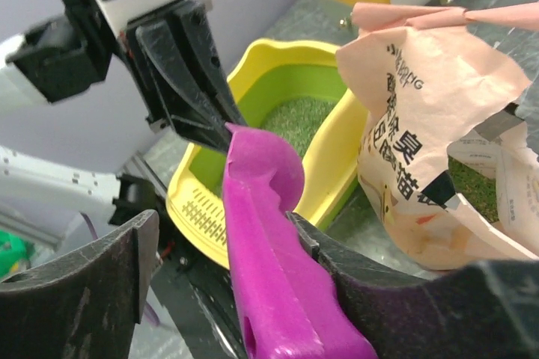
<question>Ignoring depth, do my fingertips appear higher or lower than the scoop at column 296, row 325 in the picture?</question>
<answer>higher</answer>
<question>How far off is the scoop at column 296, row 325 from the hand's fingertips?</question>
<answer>8.6 centimeters</answer>
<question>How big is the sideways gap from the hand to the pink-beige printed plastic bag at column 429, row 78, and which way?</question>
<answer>right by 15.1 centimeters</answer>
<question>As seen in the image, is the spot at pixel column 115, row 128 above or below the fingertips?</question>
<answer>above</answer>
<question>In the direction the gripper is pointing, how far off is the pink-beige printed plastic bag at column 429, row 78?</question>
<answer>12.9 centimeters</answer>
